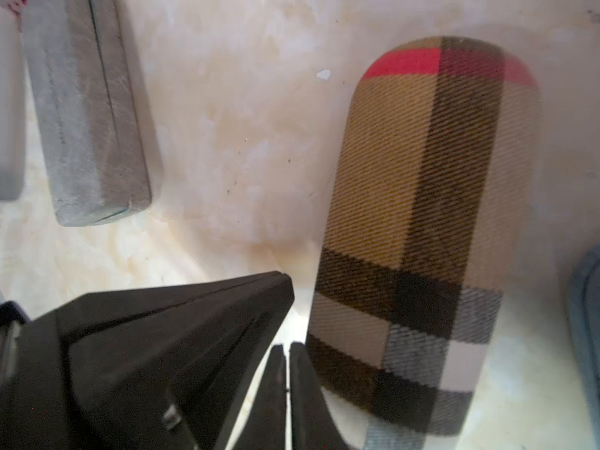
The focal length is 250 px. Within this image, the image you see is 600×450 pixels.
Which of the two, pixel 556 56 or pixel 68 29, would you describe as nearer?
pixel 556 56

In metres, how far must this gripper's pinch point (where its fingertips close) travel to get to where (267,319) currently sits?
0.022

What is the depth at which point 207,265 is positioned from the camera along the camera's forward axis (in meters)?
0.166

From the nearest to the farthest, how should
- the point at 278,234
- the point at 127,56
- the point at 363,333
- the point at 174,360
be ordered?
the point at 174,360, the point at 363,333, the point at 278,234, the point at 127,56

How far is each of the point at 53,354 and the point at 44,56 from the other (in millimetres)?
213

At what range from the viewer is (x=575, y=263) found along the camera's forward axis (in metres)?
0.102

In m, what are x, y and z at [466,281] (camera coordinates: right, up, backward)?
(0.052, -0.017, -0.083)

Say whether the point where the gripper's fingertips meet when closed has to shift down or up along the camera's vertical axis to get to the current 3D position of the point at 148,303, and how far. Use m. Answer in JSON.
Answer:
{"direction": "up", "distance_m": 0.025}

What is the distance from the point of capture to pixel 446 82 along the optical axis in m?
0.084

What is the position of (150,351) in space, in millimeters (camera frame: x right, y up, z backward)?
(-40, -32, -65)

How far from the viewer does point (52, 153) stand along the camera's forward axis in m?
0.168

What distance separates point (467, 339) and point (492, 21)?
116 mm

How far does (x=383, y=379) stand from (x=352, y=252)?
0.041m

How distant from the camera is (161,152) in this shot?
0.177 metres

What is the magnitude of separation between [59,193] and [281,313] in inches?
7.05

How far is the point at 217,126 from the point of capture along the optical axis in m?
0.158

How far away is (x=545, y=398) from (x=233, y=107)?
0.197m

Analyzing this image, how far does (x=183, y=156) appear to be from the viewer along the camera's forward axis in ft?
0.555

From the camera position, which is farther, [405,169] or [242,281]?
[242,281]

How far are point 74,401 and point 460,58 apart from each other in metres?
0.139

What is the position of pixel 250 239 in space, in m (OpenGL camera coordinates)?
(-0.031, -0.008, -0.153)

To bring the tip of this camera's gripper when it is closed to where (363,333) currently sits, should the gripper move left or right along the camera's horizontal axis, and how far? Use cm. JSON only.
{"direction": "right", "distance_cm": 2.8}

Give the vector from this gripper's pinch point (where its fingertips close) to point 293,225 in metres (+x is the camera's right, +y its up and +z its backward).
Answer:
(0.002, 0.050, -0.047)

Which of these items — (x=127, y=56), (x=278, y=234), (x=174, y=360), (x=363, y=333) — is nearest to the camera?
(x=174, y=360)

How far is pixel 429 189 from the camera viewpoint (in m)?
0.083

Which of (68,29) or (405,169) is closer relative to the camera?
(405,169)

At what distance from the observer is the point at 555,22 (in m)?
0.101
